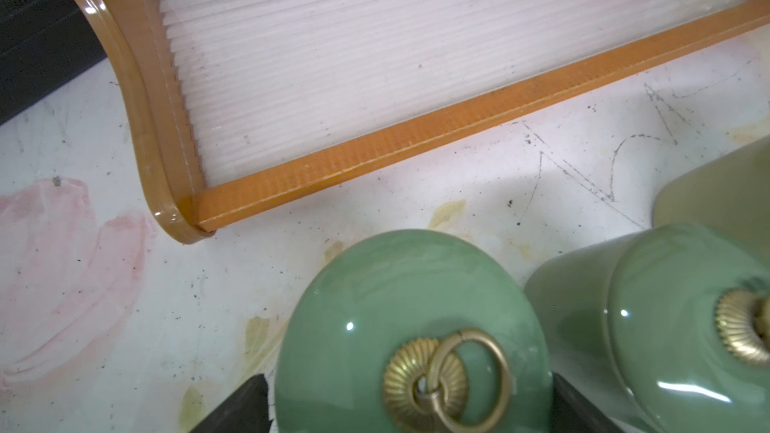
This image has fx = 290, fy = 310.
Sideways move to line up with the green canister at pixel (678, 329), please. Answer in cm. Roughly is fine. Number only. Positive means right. 9
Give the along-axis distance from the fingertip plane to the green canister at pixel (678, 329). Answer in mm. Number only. 5
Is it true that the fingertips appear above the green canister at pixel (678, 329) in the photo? no
